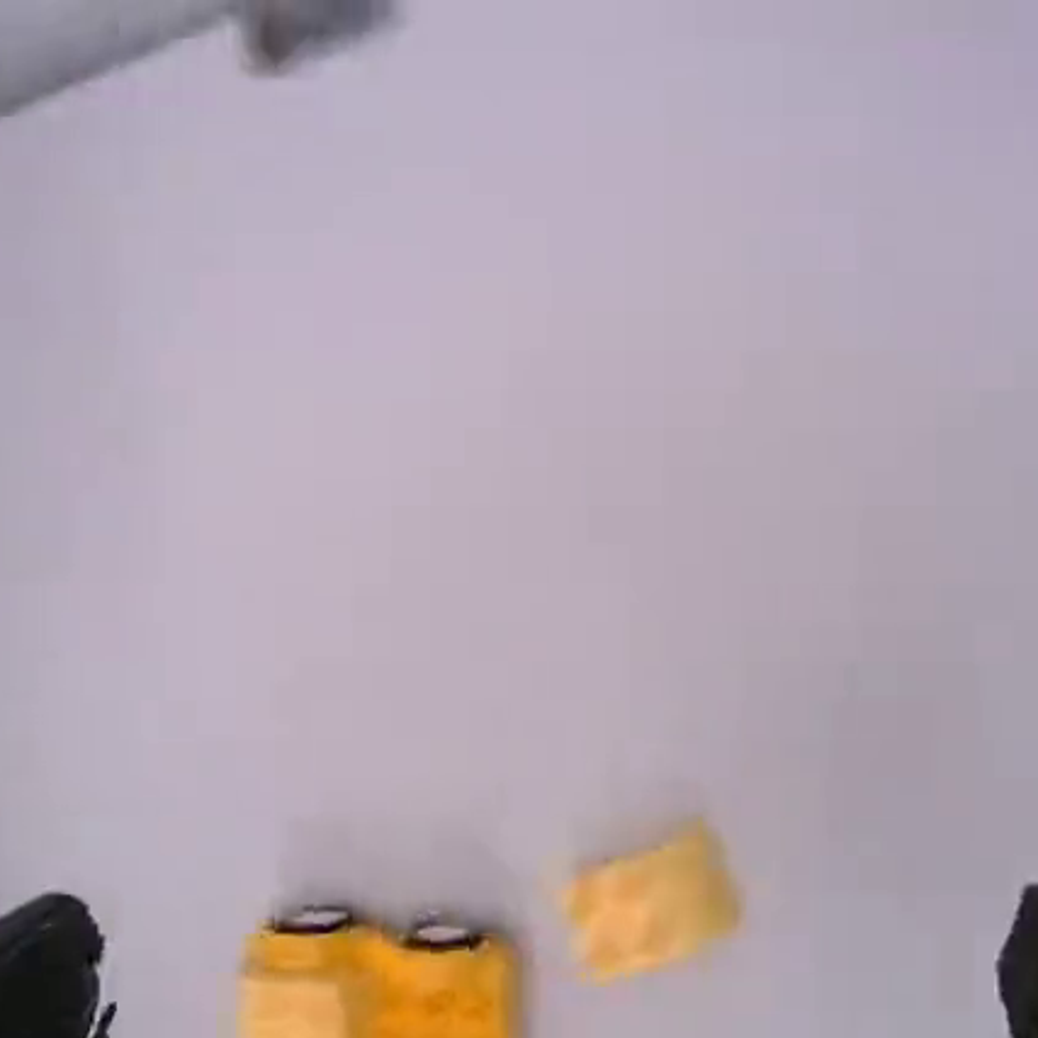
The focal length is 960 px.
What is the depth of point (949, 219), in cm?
28.6
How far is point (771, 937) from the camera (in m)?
0.290
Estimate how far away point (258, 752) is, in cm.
35.2
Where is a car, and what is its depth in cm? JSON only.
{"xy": [375, 1010], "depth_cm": 30.3}
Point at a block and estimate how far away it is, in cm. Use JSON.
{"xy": [650, 900], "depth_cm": 28.7}
